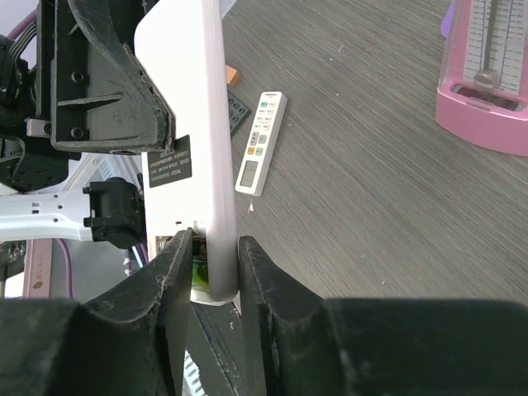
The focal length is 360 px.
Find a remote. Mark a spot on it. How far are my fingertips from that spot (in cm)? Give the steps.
Where the fingertips would meet: at (215, 240), depth ≈ 14.9 cm
Remote: at (273, 99), depth ≈ 49.9 cm
Ahead = object depth − fingertip depth = 49.9 − 14.9 = 35.0 cm
Right of the fingertips ≈ 7.3 cm
Down from the fingertips ≈ -15.6 cm
Distance = √(ahead² + right² + down²) = √(35.0² + 7.3² + (-15.6)²) = 39.0 cm
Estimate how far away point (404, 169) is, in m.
0.39
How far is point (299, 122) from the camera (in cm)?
48.7
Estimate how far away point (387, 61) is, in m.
0.43
